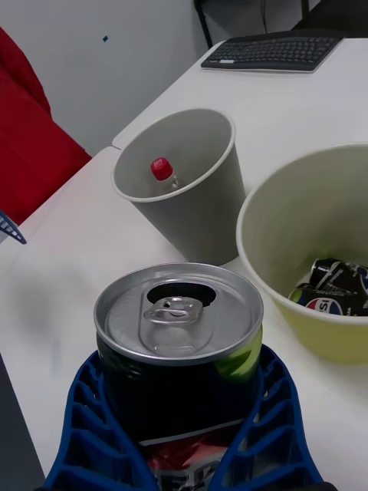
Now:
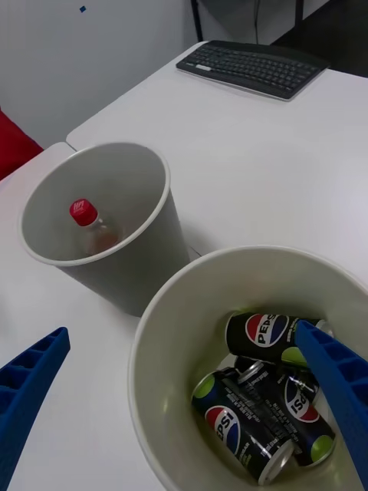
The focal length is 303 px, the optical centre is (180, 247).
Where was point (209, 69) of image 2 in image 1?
[233, 61]
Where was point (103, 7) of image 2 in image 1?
[122, 33]
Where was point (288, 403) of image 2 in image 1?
[366, 289]
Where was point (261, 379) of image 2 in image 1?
[338, 275]
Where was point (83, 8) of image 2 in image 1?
[105, 38]
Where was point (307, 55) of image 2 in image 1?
[324, 30]
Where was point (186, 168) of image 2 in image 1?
hidden
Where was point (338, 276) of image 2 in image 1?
out of view
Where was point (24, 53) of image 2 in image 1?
[59, 84]
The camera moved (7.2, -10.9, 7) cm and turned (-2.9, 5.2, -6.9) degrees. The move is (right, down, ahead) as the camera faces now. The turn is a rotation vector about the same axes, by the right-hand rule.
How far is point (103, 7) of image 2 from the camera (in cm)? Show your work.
Match in image 1: (122, 33)
Lens distortion: too large to triangulate
Depth by eye: about 157.1 cm
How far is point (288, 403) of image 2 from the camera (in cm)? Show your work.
Match in image 1: (366, 289)
Lens distortion: small
Corrected for the turn = (366, 289) rotated by (2.9, -5.2, 6.9) degrees = (324, 291)
Disparity in y = 291 - 403 = -112 px
Pixels from centre = 291 - 247 = 44 px
Depth = (focal length * move down - pixels from centre * move ahead) / disparity = (303 * (-10.9) - 44 * 7) / (-112) = (-3302.7 - 308) / (-112) = -3610.7 / (-112) = 32.2 cm
